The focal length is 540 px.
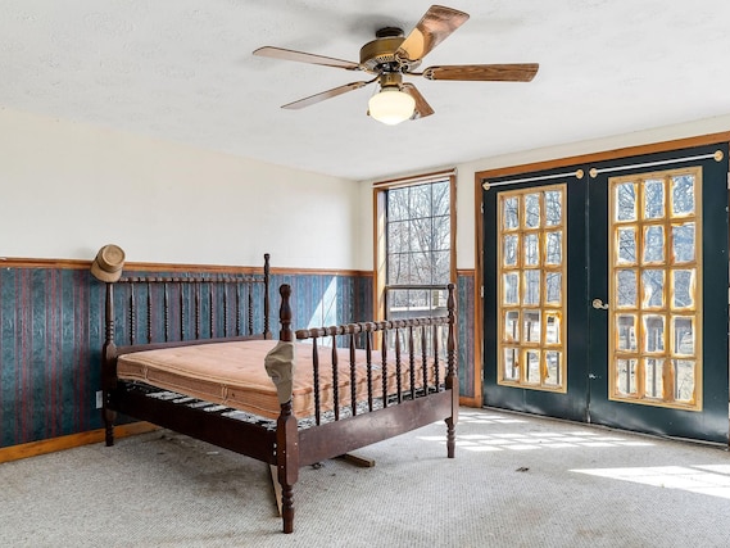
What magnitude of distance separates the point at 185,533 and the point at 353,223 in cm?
396

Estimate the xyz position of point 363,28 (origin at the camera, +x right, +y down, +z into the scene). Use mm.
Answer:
(-6, -1097, 2406)

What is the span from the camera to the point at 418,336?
18.5 ft

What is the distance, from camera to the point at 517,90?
3.19 m

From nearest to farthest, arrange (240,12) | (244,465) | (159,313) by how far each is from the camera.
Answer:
(240,12)
(244,465)
(159,313)

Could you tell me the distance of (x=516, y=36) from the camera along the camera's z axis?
2.50 metres

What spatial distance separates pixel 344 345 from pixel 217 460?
248 cm

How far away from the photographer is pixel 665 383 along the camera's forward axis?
12.9 feet

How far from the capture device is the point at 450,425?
11.6ft

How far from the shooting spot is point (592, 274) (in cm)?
428

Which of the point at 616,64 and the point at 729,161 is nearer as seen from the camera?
the point at 616,64

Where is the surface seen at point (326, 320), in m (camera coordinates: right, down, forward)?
(-0.40, 0.48, 5.59)

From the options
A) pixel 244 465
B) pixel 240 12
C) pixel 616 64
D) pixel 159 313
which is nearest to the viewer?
pixel 240 12

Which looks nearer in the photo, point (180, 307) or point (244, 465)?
point (244, 465)

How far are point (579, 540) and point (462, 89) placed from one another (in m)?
2.43

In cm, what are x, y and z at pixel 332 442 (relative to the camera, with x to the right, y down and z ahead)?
(-16, 85, 272)

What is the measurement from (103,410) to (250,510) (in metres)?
1.71

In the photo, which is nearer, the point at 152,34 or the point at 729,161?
the point at 152,34

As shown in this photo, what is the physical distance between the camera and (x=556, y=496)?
290 centimetres

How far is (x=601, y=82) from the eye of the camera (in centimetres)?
309

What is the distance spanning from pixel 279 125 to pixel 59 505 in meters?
2.70

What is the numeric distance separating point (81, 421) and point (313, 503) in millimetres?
2035

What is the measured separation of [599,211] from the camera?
4240mm
